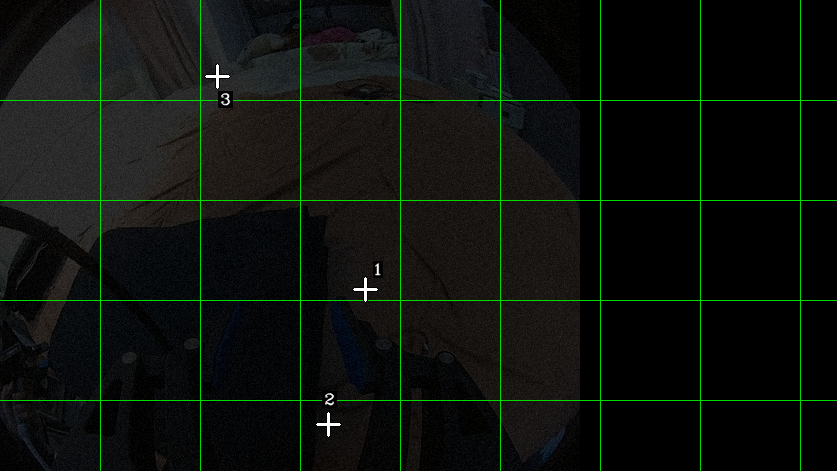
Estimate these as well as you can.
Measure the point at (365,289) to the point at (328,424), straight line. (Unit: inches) 5.7 inches
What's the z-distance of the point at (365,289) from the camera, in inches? 9.1 inches
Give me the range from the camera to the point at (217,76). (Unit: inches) 46.2 inches
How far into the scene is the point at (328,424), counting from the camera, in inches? 5.9 inches
